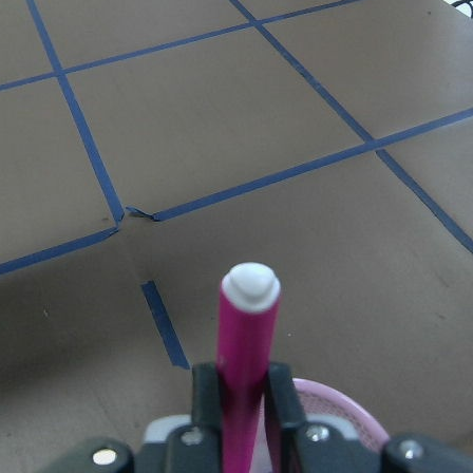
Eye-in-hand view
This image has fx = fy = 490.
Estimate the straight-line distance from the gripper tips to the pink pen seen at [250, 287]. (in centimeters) 5.5 centimeters.
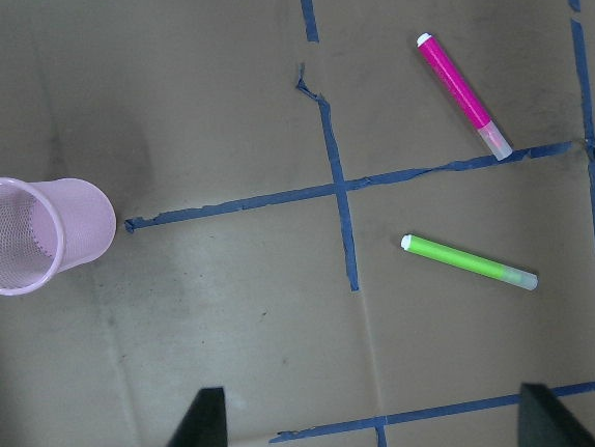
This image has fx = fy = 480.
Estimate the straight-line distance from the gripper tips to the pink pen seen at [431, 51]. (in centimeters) 34.9 centimeters.
